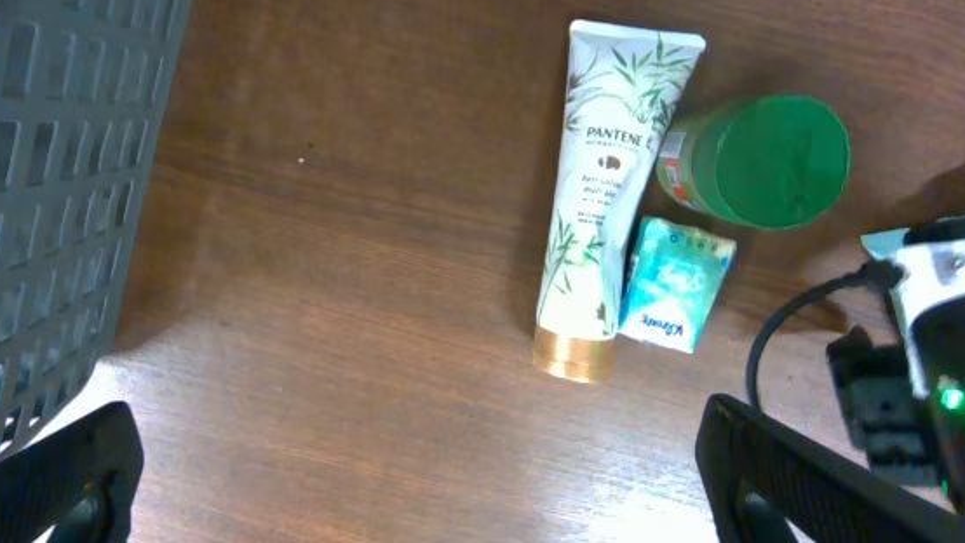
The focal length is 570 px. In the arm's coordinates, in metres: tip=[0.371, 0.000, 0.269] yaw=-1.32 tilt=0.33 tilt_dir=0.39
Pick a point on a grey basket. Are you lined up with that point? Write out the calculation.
Grey basket: at (28, 6)
Going straight down, the gripper lands at: (441, 226)
Gap right in the image ≈ -0.143 m
Gap up in the image ≈ 0.096 m
Image right, in the arm's axes = (cos(yaw), sin(yaw)) = (cos(-1.32), sin(-1.32)) = (0.248, -0.969)
Image up, in the arm's axes = (-sin(yaw), cos(yaw)) = (0.969, 0.248)
Move = gap right * image right + gap up * image up = -0.143 * (0.248, -0.969) + 0.096 * (0.969, 0.248) = (0.058, 0.162) m
Target = tip + move = (0.371, 0.000) + (0.058, 0.162) = (0.429, 0.162) m
Distance to move = sqrt(0.058^2 + 0.162^2) = 0.172 m
Lined up (within 0.02 m)? 0.172 >= 0.02, so no
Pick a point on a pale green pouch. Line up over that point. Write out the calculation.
Pale green pouch: at (683, 256)
Going straight down, the gripper lands at: (441, 226)
Gap right in the image ≈ 0.144 m
Gap up in the image ≈ -0.012 m
Image right, in the arm's axes = (cos(yaw), sin(yaw)) = (cos(-1.32), sin(-1.32)) = (0.248, -0.969)
Image up, in the arm's axes = (-sin(yaw), cos(yaw)) = (0.969, 0.248)
Move = gap right * image right + gap up * image up = 0.144 * (0.248, -0.969) + (-0.012) * (0.969, 0.248) = (0.024, -0.143) m
Target = tip + move = (0.371, 0.000) + (0.024, -0.143) = (0.395, -0.143) m
Distance to move = sqrt(0.024^2 + (-0.143)^2) = 0.145 m
Lined up before moving (within 0.02 m)? 0.145 >= 0.02, so no
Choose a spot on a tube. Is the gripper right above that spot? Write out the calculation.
Tube: at (633, 63)
Going straight down, the gripper lands at: (441, 226)
Gap right in the image ≈ 0.110 m
Gap up in the image ≈ 0.100 m
Image right, in the arm's axes = (cos(yaw), sin(yaw)) = (cos(-1.32), sin(-1.32)) = (0.248, -0.969)
Image up, in the arm's axes = (-sin(yaw), cos(yaw)) = (0.969, 0.248)
Move = gap right * image right + gap up * image up = 0.110 * (0.248, -0.969) + 0.100 * (0.969, 0.248) = (0.124, -0.082) m
Target = tip + move = (0.371, 0.000) + (0.124, -0.082) = (0.495, -0.082) m
Distance to move = sqrt(0.124^2 + (-0.082)^2) = 0.149 m
Lined up (within 0.02 m)? 0.149 >= 0.02, so no
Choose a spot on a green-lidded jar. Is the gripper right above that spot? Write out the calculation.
Green-lidded jar: at (756, 157)
Going straight down, the gripper lands at: (441, 226)
Gap right in the image ≈ 0.155 m
Gap up in the image ≈ 0.047 m
Image right, in the arm's axes = (cos(yaw), sin(yaw)) = (cos(-1.32), sin(-1.32)) = (0.248, -0.969)
Image up, in the arm's axes = (-sin(yaw), cos(yaw)) = (0.969, 0.248)
Move = gap right * image right + gap up * image up = 0.155 * (0.248, -0.969) + 0.047 * (0.969, 0.248) = (0.084, -0.139) m
Target = tip + move = (0.371, 0.000) + (0.084, -0.139) = (0.455, -0.139) m
Distance to move = sqrt(0.084^2 + (-0.139)^2) = 0.162 m
Lined up (within 0.02 m)? 0.162 >= 0.02, so no
